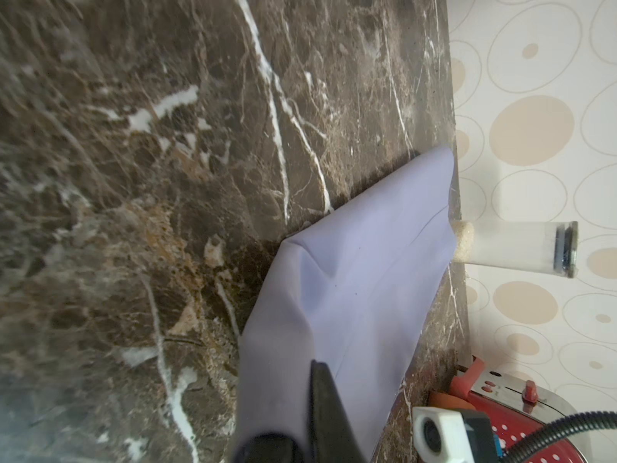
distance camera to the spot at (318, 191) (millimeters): 204
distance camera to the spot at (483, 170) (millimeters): 498
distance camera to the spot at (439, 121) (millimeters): 392
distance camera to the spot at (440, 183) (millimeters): 327
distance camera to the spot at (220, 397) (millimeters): 150
